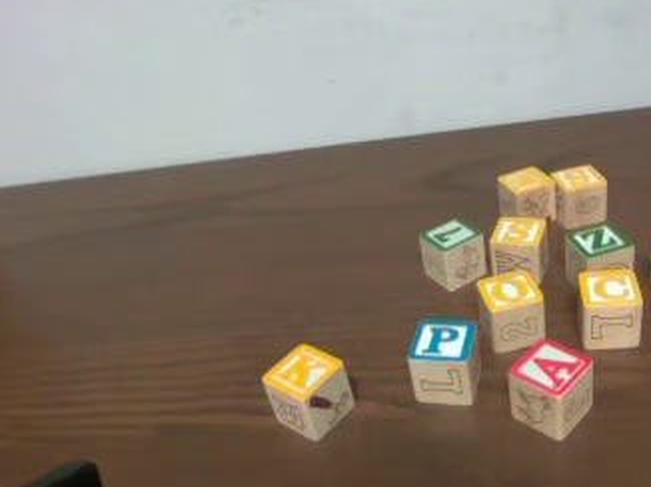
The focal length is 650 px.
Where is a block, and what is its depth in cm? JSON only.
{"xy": [306, 380], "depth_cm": 31.2}
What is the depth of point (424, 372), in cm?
31.7
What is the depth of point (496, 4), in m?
0.549
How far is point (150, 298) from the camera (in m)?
0.448
